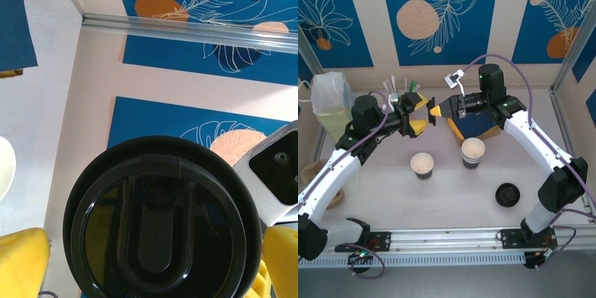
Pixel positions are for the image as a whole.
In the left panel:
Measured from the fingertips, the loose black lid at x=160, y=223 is 0.7 centimeters away.
